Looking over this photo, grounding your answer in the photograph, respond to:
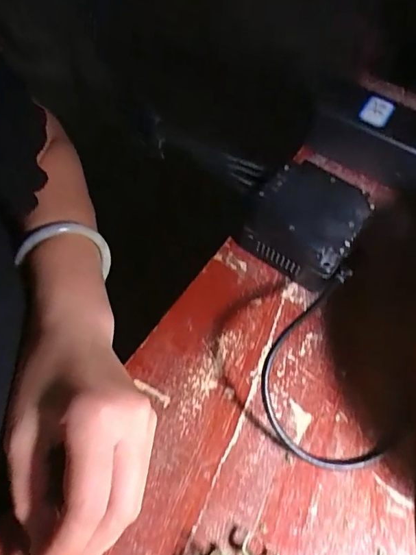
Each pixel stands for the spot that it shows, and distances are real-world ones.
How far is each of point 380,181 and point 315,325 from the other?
0.17 metres

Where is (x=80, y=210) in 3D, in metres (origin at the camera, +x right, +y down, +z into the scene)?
(-0.106, -0.056, 0.364)

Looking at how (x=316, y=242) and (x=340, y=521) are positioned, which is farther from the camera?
(x=316, y=242)

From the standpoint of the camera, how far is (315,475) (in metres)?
0.27

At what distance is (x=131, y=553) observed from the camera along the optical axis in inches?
9.71

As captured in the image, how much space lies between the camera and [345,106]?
1.320ft

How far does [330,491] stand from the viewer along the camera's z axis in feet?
0.88

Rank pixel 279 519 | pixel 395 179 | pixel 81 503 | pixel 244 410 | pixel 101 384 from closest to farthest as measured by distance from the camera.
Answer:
pixel 81 503 < pixel 101 384 < pixel 279 519 < pixel 244 410 < pixel 395 179

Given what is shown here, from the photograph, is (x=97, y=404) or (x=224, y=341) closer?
(x=97, y=404)

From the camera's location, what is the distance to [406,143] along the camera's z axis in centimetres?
36.8

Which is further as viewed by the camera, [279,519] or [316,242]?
[316,242]

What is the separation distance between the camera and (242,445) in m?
0.28

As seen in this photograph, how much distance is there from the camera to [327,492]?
0.27 m

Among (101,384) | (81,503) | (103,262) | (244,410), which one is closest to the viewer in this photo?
(81,503)

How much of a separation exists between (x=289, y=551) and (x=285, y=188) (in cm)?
24.0

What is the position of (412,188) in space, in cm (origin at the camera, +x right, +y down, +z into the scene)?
(18.6, -8.1, 39.6)

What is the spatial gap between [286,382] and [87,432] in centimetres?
14.9

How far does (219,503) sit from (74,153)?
0.936 ft

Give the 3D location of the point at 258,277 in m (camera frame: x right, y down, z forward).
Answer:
(0.040, 0.000, 0.348)

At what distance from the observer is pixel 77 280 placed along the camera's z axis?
298 mm

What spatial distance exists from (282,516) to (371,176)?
0.30m

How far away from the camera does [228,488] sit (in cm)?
26.7
